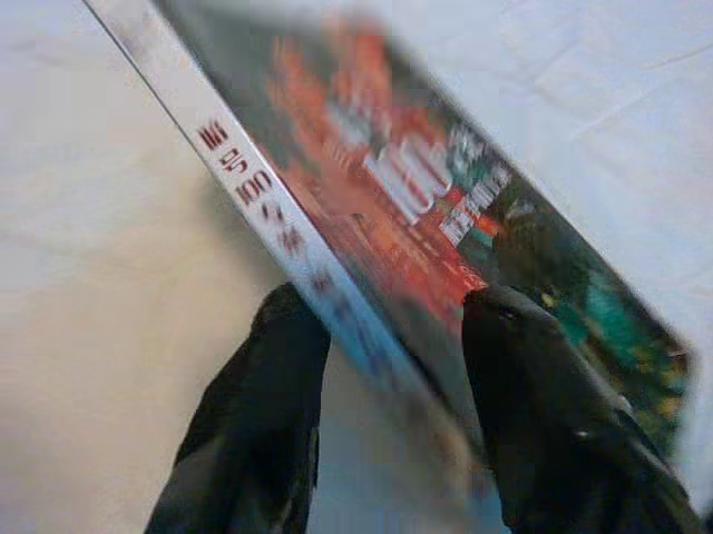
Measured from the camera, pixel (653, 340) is 16 cm away.
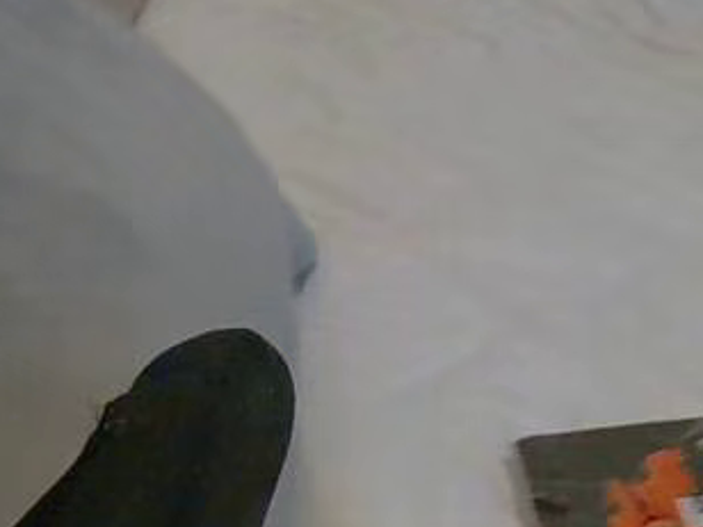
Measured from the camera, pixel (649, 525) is 32 cm away.
